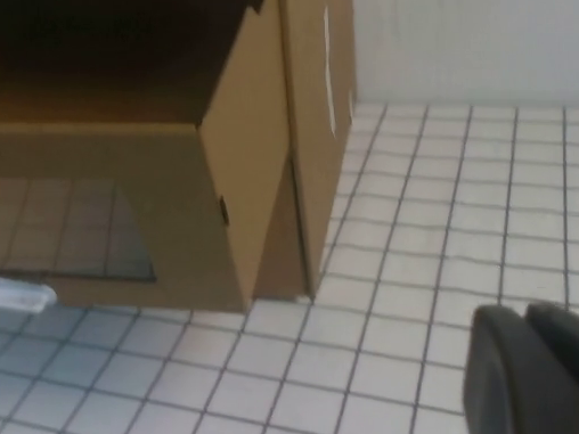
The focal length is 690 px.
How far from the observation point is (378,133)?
30.08 inches

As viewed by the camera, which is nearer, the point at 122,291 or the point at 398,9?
the point at 122,291

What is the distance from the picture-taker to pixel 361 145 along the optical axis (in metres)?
0.751

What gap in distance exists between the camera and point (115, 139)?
298mm

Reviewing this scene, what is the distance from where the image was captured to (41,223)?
0.356m

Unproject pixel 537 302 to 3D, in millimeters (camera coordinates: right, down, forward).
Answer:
(189, 65, 539)

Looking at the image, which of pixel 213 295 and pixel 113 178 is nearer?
pixel 113 178

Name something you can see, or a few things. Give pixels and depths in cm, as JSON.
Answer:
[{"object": "drawer", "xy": [241, 170], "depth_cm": 35.2}]

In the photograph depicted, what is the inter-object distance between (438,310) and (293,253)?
121 millimetres

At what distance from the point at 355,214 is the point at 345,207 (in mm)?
14

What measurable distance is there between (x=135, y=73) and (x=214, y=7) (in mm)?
86

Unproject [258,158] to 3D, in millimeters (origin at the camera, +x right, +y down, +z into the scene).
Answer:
(-18, -33, 387)

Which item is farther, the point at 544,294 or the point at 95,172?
the point at 544,294

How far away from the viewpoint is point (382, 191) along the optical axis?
0.677 m

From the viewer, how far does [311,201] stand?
0.537 meters

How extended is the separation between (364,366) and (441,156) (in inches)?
11.35

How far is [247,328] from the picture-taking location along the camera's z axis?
0.549m

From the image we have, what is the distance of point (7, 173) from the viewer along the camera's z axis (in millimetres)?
327
